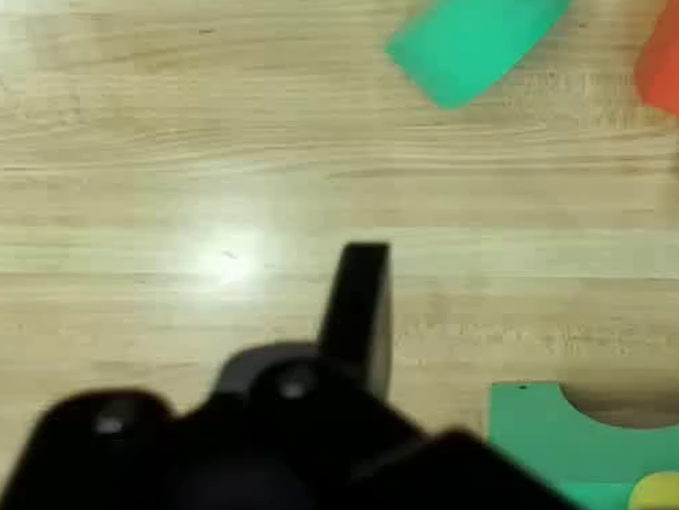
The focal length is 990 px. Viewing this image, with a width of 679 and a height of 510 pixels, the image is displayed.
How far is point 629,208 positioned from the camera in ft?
1.475

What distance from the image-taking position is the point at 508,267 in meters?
0.479

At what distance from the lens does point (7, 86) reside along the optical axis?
0.478 metres

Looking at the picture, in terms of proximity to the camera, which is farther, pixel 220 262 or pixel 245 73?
pixel 220 262

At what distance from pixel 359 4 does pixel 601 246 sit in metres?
0.160

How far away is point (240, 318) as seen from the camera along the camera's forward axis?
519mm

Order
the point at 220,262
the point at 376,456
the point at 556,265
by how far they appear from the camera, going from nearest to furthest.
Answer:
the point at 376,456
the point at 556,265
the point at 220,262

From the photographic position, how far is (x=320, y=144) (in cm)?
46.6

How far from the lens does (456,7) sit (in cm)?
37.4

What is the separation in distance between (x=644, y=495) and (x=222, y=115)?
254mm

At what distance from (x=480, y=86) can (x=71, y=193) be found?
0.220 metres

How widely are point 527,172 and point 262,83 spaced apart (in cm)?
12.8

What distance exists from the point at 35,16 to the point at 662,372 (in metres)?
0.341

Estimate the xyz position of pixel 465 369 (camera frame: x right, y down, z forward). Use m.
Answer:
(0.065, 0.059, 0.513)

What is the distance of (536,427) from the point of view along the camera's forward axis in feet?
1.575

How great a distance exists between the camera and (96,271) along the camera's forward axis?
51.9 cm

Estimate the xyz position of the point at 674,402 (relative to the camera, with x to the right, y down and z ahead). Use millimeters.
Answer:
(170, 76, 496)

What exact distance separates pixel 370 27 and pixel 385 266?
0.995 feet

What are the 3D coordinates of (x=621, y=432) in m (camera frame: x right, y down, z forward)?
(0.132, 0.083, 0.461)

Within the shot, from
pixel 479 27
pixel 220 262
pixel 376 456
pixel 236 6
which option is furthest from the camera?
pixel 220 262

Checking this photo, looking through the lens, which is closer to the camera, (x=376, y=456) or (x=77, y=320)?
(x=376, y=456)

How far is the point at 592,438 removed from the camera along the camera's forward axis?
463mm

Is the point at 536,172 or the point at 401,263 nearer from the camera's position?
the point at 536,172
